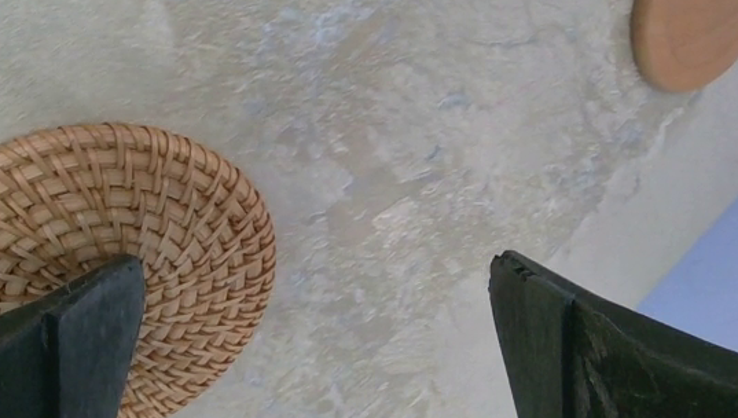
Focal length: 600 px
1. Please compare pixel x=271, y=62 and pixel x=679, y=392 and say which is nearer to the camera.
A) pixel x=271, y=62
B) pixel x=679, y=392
B
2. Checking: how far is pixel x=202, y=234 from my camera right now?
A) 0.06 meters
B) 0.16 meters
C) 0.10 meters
B
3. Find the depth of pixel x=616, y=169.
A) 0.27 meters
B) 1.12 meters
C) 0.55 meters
A
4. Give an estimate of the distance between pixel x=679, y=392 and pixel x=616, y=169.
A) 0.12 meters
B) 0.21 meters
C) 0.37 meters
B
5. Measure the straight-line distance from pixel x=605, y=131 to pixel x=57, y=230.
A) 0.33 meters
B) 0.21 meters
B
